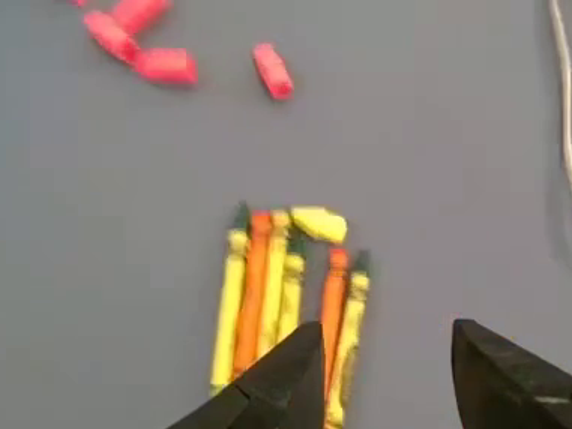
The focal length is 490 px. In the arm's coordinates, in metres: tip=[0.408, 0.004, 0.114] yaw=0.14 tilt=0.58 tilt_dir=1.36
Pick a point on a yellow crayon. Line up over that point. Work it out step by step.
Yellow crayon: pixel (344, 368)
Spot straight below the gripper: (307, 355)
Error right in the image ≈ 0.017 m
Error up in the image ≈ -0.005 m
Image right, in the arm's axes = (cos(yaw), sin(yaw)) = (cos(0.14), sin(0.14)) = (0.990, 0.140)
Image up, in the arm's axes = (-sin(yaw), cos(yaw)) = (-0.140, 0.990)
Move = error right × image right + error up × image up = 0.017 × (0.990, 0.140) + (-0.005) × (-0.140, 0.990) = (0.018, -0.003) m
Goal = tip + move = (0.408, 0.004) + (0.018, -0.003) = (0.426, 0.001) m
Distance to move = √(0.018² + (-0.003)²) = 0.018 m
Lined up to begin with (within 0.02 m)? 0.018 < 0.02, so yes
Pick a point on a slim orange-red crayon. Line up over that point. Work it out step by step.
Slim orange-red crayon: pixel (260, 227)
Spot straight below the gripper: (307, 355)
Error right in the image ≈ -0.023 m
Error up in the image ≈ 0.057 m
Image right, in the arm's axes = (cos(yaw), sin(yaw)) = (cos(0.14), sin(0.14)) = (0.990, 0.140)
Image up, in the arm's axes = (-sin(yaw), cos(yaw)) = (-0.140, 0.990)
Move = error right × image right + error up × image up = -0.023 × (0.990, 0.140) + 0.057 × (-0.140, 0.990) = (-0.031, 0.053) m
Goal = tip + move = (0.408, 0.004) + (-0.031, 0.053) = (0.377, 0.057) m
Distance to move = √((-0.031)² + 0.053²) = 0.061 m
Lined up to begin with (within 0.02 m)? 0.061 ≥ 0.02, so no
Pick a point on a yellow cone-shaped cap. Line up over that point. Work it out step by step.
Yellow cone-shaped cap: pixel (320, 222)
Spot straight below the gripper: (307, 355)
Error right in the image ≈ 0.005 m
Error up in the image ≈ 0.061 m
Image right, in the arm's axes = (cos(yaw), sin(yaw)) = (cos(0.14), sin(0.14)) = (0.990, 0.140)
Image up, in the arm's axes = (-sin(yaw), cos(yaw)) = (-0.140, 0.990)
Move = error right × image right + error up × image up = 0.005 × (0.990, 0.140) + 0.061 × (-0.140, 0.990) = (-0.004, 0.061) m
Goal = tip + move = (0.408, 0.004) + (-0.004, 0.061) = (0.404, 0.065) m
Distance to move = √((-0.004)² + 0.061²) = 0.061 m
Lined up to begin with (within 0.02 m)? 0.061 ≥ 0.02, so no
